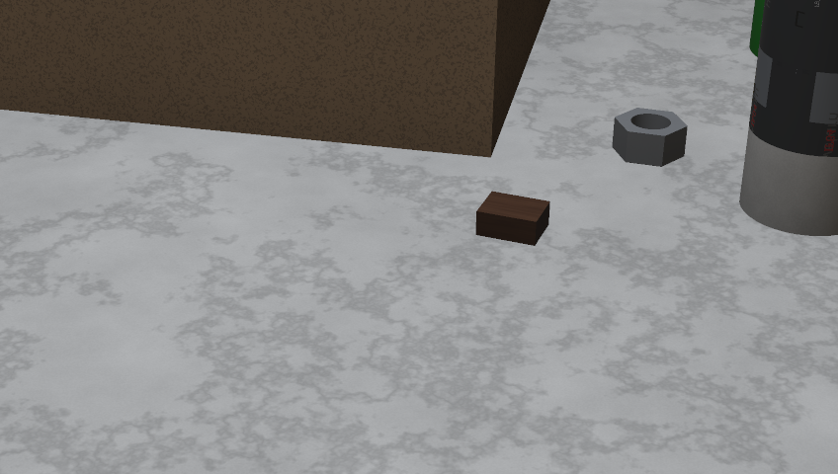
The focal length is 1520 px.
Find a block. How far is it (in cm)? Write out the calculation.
Position in the image: (513, 218)
Edges: (476, 211), (547, 224)
Size in pixels = sqrt((547 - 476)**2 + (224 - 211)**2) = 72 px
Actual size ~ 3.3 cm
Distance from the camera = focal length * actual size / size in pixels = 1520 * 3.3 / 72 = 69.7 cm
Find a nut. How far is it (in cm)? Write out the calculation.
Position in the image: (649, 136)
Edges: (613, 132), (685, 141)
Size in pixels = sqrt((685 - 613)**2 + (141 - 132)**2) = 73 px
Actual size ~ 3.6 cm
Distance from the camera = focal length * actual size / size in pixels = 1520 * 3.6 / 73 = 75.0 cm
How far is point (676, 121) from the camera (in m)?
0.77
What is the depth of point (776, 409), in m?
0.57
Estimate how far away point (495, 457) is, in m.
0.54
